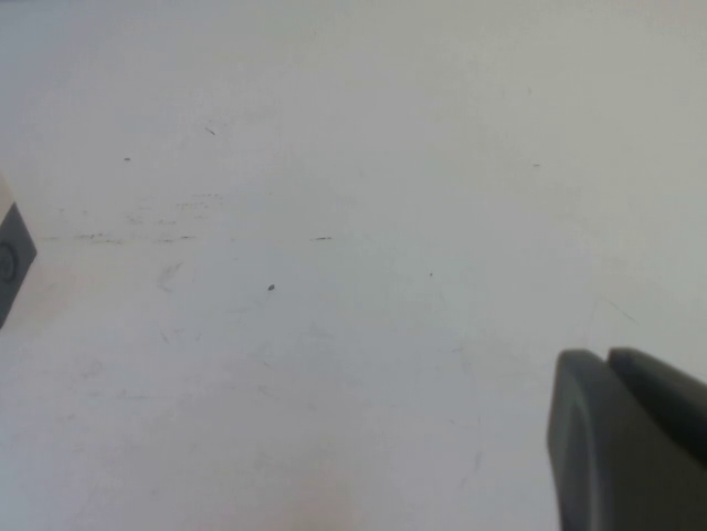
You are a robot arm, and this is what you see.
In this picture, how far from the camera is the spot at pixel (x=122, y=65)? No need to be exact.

It's about 0.55 meters away.

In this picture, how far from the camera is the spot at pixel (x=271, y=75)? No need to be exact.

It's about 0.52 meters away.

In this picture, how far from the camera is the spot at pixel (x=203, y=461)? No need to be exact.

It's about 0.27 meters away.

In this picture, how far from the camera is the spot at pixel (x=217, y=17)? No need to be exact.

It's about 0.59 meters away.

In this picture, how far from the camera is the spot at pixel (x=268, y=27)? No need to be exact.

It's about 0.57 meters away.

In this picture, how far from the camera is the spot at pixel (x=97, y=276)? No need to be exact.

It's about 0.37 meters away.

